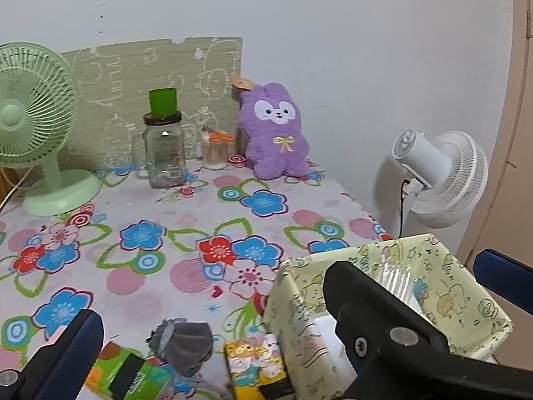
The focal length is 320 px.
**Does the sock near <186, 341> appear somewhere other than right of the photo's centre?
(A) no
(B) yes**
(B) yes

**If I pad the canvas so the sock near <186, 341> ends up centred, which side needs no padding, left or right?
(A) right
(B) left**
(A) right

